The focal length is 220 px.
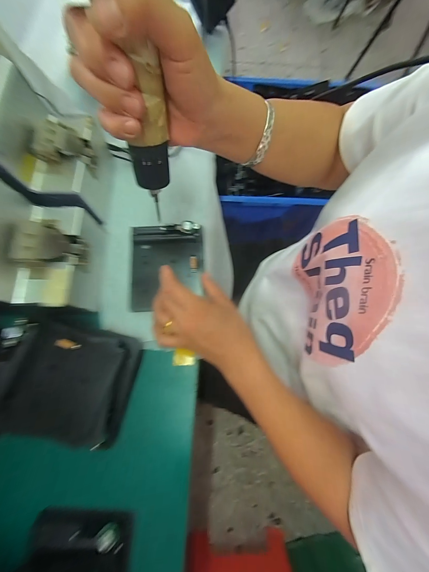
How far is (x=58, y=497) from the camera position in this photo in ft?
0.873

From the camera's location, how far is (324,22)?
1589 mm

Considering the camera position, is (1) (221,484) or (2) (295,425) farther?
(1) (221,484)

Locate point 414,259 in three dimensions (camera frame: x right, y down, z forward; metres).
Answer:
(0.138, -0.019, 0.155)

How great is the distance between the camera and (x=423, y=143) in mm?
191

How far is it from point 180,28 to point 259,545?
1.290 m

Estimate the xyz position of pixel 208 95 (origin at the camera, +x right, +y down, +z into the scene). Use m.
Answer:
(-0.005, -0.147, 0.173)

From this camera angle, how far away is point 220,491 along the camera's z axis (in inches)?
34.38

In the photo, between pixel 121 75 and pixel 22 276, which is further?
pixel 22 276

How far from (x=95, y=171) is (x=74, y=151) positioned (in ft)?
0.108

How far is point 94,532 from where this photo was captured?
0.800 ft

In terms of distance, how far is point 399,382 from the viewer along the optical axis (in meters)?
0.152

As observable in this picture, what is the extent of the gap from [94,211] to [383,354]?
1.228 ft

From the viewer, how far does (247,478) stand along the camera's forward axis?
89.5cm

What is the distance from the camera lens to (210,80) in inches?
6.54

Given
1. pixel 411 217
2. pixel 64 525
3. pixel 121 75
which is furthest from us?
pixel 64 525

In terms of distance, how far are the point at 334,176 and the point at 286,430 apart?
0.336 metres

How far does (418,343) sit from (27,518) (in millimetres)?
417

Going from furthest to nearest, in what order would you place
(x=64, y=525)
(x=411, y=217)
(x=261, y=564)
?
(x=261, y=564), (x=64, y=525), (x=411, y=217)

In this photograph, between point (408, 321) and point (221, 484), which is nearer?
point (408, 321)

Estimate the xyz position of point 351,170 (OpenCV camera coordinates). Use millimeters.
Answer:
(170, -143, 277)

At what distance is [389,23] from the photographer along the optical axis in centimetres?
137.3

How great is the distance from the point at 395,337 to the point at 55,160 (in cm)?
39.5
